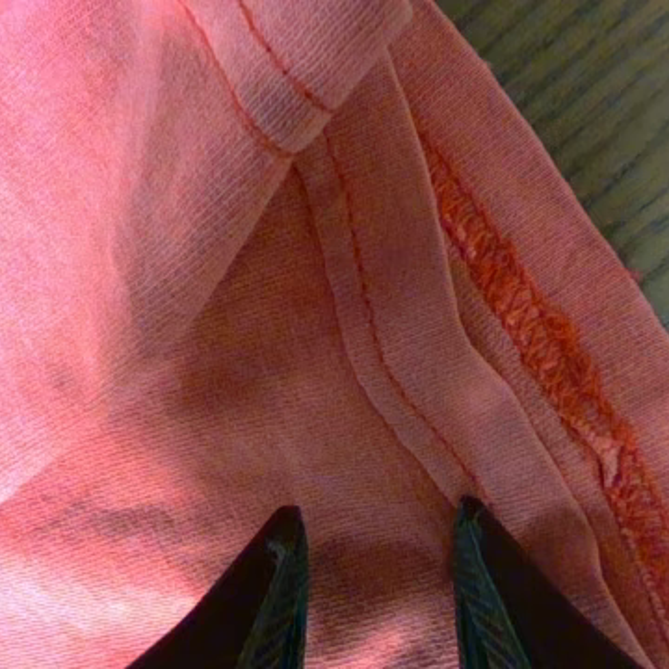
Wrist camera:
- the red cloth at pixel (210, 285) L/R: left
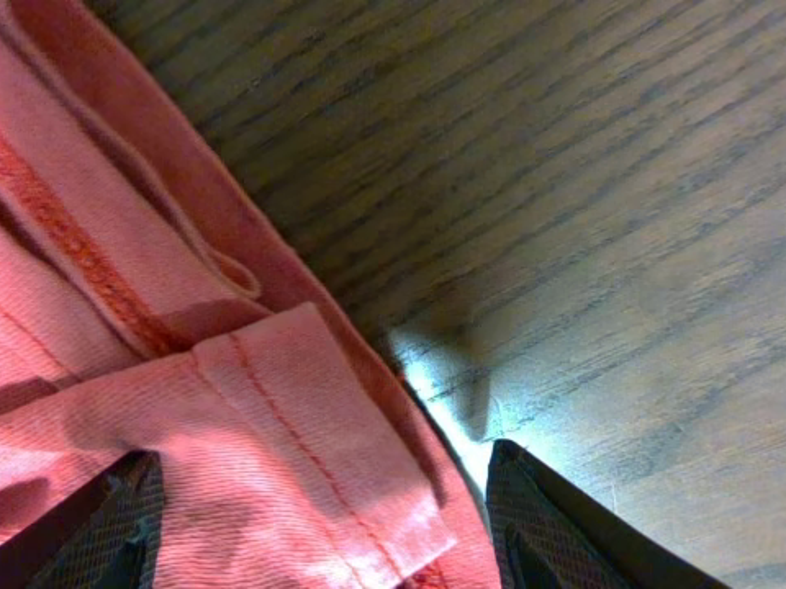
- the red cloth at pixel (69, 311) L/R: left
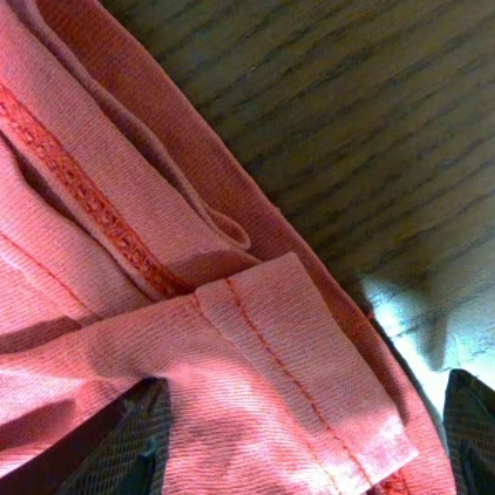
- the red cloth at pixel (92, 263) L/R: left
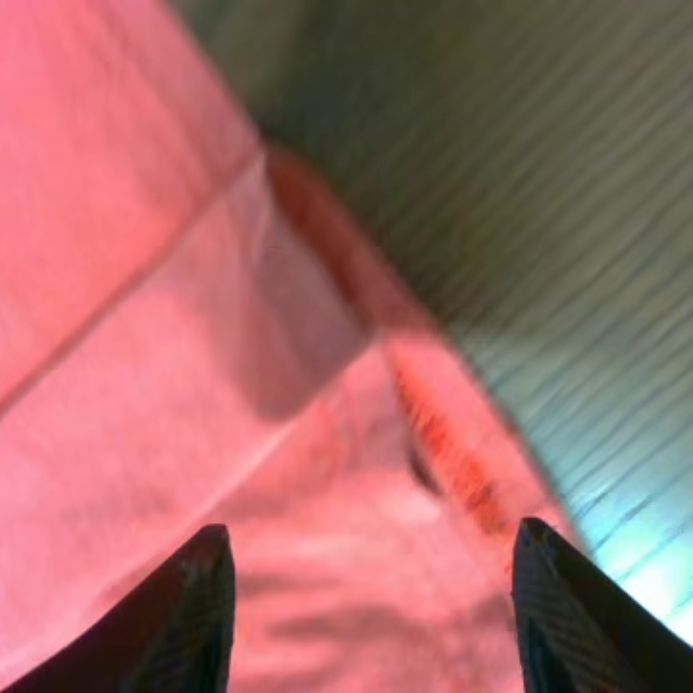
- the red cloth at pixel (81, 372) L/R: left
